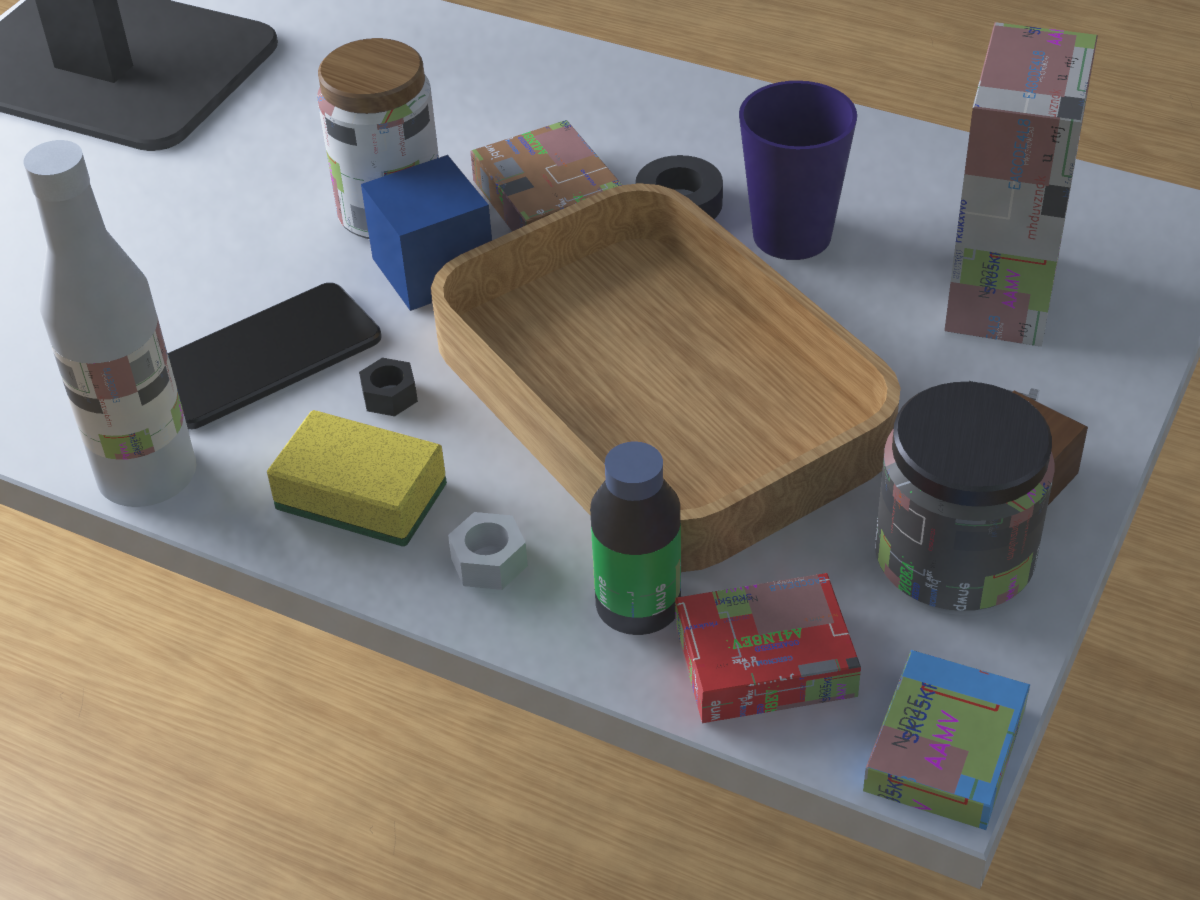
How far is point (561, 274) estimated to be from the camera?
123.4cm

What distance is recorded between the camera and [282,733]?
1.829 m

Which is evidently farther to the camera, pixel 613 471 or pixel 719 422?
pixel 719 422

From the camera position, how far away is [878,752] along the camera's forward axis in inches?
36.78

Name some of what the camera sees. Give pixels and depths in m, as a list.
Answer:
- tray (667, 364): 1.169 m
- cup (795, 174): 1.180 m

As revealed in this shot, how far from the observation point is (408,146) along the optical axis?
1.216 meters

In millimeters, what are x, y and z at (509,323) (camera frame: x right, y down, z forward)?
(-58, -81, 1202)

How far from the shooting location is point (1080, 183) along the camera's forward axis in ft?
4.227

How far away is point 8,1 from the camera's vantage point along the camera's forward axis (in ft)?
9.199

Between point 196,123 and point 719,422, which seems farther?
point 196,123

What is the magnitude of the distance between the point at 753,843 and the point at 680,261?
2.269 feet

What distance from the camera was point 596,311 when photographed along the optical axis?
120.7cm

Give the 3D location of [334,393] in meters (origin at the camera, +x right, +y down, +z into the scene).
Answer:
(-0.166, -0.035, 1.165)

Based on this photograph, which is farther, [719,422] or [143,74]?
[143,74]

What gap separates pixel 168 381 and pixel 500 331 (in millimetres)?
228

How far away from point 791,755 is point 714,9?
1.932m

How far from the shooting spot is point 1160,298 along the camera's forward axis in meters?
1.201

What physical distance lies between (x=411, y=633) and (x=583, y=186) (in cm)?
37.6
